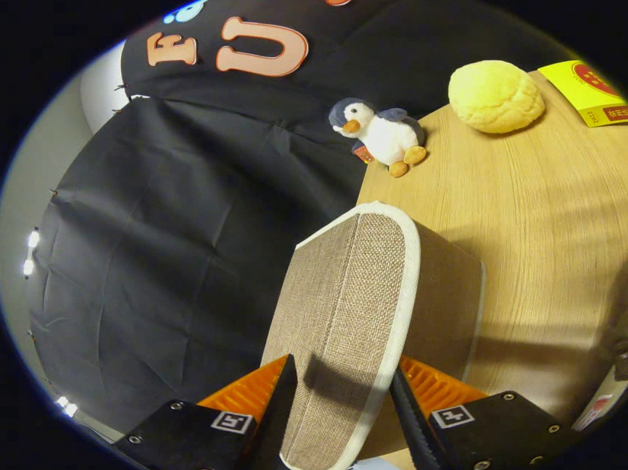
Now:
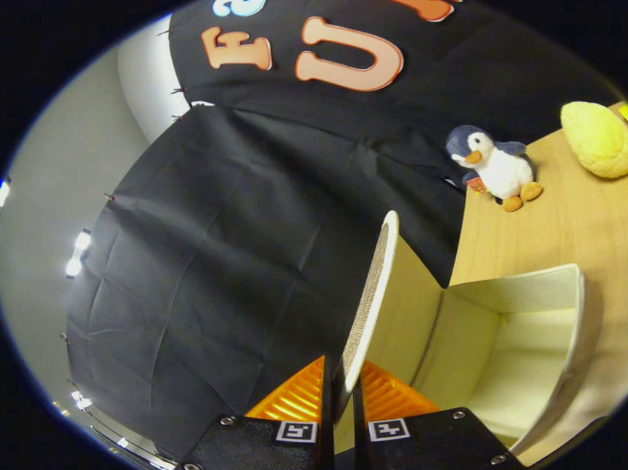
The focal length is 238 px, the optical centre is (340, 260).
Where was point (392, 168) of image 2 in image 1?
[304, 146]
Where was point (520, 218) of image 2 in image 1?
[406, 182]
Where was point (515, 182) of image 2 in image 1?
[397, 147]
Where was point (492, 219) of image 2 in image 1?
[383, 186]
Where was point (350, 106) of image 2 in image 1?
[266, 90]
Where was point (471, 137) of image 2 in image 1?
[348, 108]
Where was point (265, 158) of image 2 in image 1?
[187, 144]
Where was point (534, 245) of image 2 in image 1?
[415, 206]
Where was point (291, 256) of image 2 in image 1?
[206, 233]
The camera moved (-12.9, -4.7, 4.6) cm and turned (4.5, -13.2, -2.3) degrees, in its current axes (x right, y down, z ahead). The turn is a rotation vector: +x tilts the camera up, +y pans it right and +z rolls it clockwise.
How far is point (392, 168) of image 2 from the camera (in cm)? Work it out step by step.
Match in image 1: (304, 146)
Lens distortion: too large to triangulate
Depth ~ 84.0 cm
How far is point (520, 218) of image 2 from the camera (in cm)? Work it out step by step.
Match in image 1: (406, 182)
Lens distortion: too large to triangulate
Depth ~ 39.5 cm
